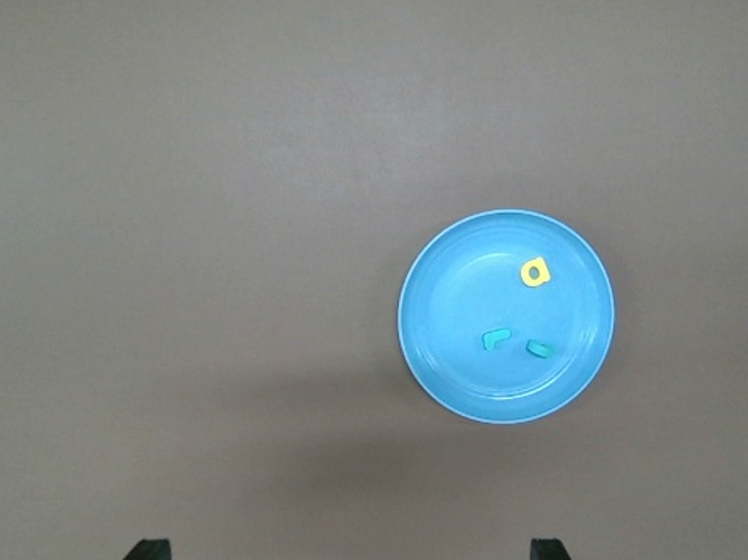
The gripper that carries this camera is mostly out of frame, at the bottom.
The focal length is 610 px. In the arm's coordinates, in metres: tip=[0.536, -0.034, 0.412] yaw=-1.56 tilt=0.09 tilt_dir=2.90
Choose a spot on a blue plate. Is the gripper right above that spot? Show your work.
Blue plate: at (503, 343)
Where the gripper would land: (390, 310)
Offset right in the image ≈ 0.106 m
Offset up in the image ≈ -0.032 m
Image right, in the arm's axes = (cos(yaw), sin(yaw)) = (cos(-1.56), sin(-1.56)) = (0.011, -1.000)
Image up, in the arm's axes = (-sin(yaw), cos(yaw)) = (1.000, 0.011)
Move = offset right * image right + offset up * image up = 0.106 * (0.011, -1.000) + (-0.032) * (1.000, 0.011) = (-0.031, -0.106) m
Goal = tip + move = (0.536, -0.034) + (-0.031, -0.106) = (0.505, -0.140) m
Length of the move = sqrt((-0.031)^2 + (-0.106)^2) = 0.110 m
Lined up (within 0.02 m)? 0.110 >= 0.02, so no
